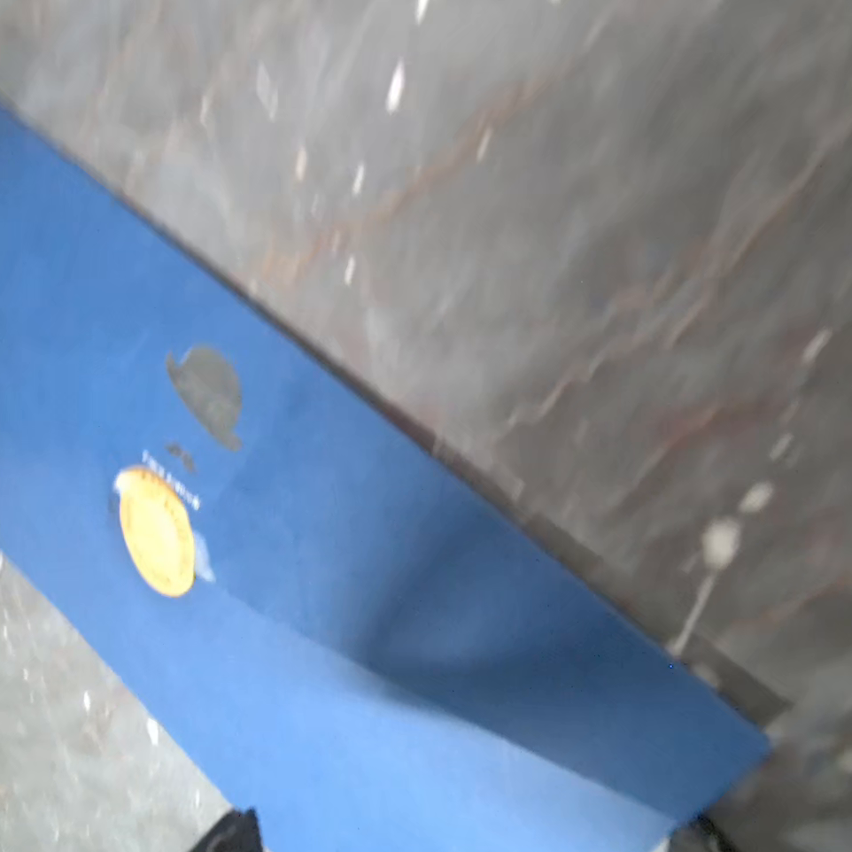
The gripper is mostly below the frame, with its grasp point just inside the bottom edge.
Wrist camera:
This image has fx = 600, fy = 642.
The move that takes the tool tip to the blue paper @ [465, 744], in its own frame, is two millimetres to the left, one millimetre up and seventeen millimetres forward.
